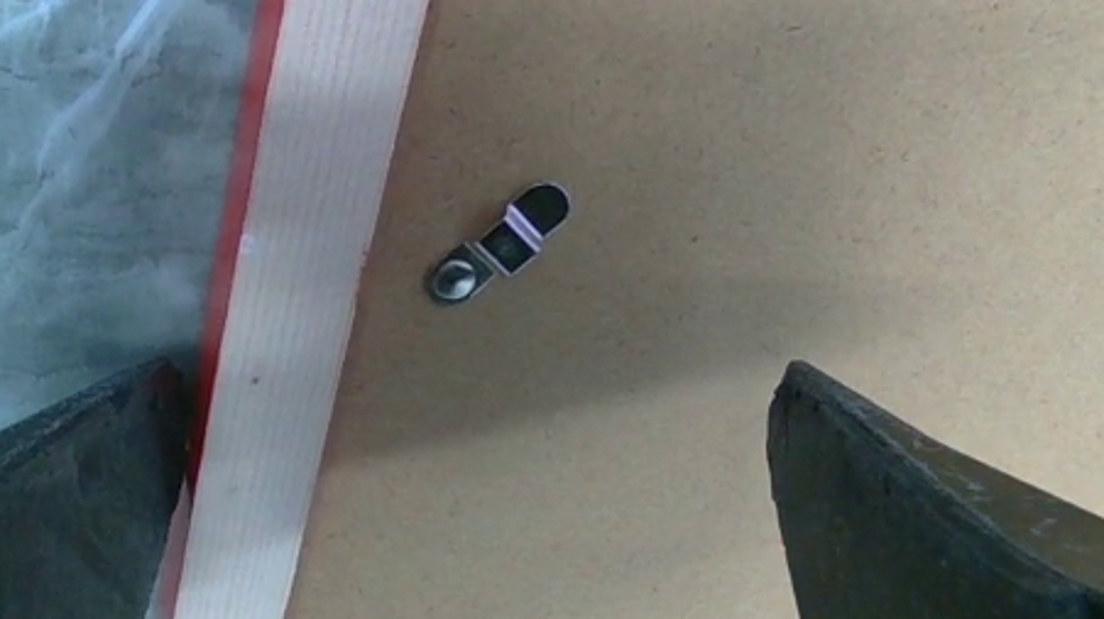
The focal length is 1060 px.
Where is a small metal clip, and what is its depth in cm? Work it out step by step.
Location: (485, 258)
Edges: (437, 300), (565, 194)
Apparent size = √((565 - 437)² + (300 - 194)²) = 166 px
True size ≈ 2.4 cm
Depth = focal length × true size / apparent size = 1060 × 2.4 / 166 = 15.3 cm
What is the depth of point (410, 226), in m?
0.150
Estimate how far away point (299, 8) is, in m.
0.130
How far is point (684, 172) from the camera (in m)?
0.159
